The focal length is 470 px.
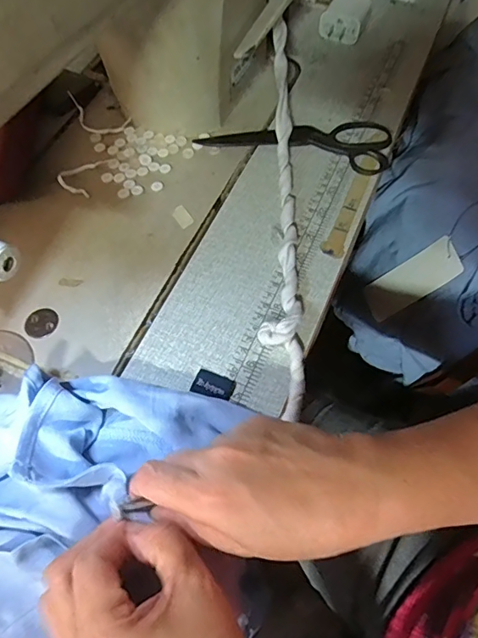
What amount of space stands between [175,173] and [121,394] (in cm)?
21.7

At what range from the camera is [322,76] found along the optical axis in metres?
0.476

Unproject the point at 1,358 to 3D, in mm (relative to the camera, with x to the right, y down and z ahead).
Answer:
(-170, 28, 337)

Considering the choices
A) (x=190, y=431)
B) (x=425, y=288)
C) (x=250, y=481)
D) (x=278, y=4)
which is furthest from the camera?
(x=425, y=288)

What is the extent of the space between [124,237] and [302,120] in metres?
0.205

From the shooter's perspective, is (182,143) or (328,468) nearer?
(328,468)

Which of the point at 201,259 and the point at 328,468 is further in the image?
the point at 201,259

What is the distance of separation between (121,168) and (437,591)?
0.431m

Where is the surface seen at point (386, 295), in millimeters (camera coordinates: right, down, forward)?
(176, -28, 559)

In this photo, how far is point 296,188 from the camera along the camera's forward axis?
0.403 metres

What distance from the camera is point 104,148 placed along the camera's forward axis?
1.422 ft

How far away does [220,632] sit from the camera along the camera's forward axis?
0.702 feet

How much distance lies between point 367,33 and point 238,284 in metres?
0.344

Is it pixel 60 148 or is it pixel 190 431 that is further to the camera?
pixel 60 148

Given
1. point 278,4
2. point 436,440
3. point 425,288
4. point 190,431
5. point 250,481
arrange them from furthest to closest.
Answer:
point 425,288 → point 278,4 → point 190,431 → point 436,440 → point 250,481

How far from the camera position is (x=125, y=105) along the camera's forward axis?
444 millimetres

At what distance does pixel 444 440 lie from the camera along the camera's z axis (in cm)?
25.8

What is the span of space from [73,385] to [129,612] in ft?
0.485

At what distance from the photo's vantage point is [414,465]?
0.242 meters

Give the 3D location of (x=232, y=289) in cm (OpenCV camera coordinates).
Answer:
(-0.5, -2.2, 36.0)

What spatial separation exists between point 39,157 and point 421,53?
1.302 ft

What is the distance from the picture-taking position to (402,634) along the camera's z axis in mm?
353

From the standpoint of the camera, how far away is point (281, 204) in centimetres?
38.9
